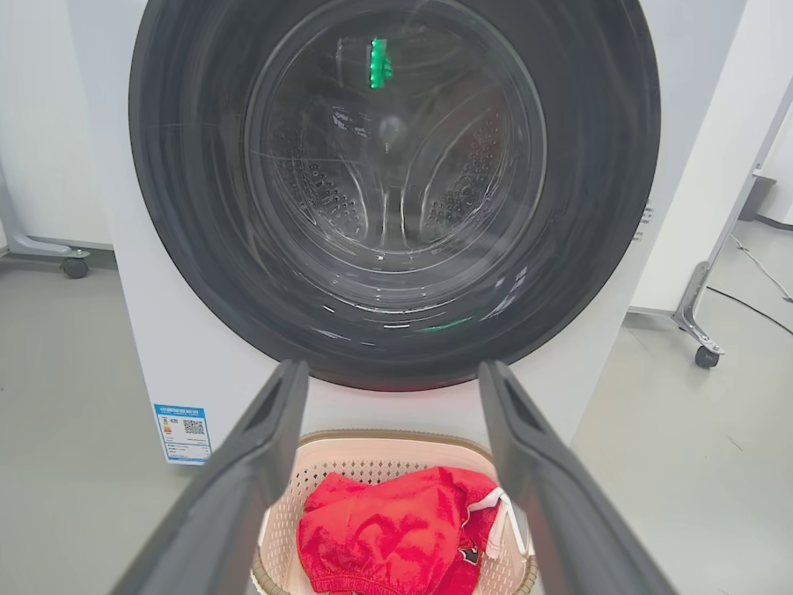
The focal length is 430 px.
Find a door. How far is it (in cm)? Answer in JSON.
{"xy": [392, 169], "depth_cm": 44.7}
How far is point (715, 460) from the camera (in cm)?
80.3
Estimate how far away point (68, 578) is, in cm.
48.1
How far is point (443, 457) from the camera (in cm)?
56.2
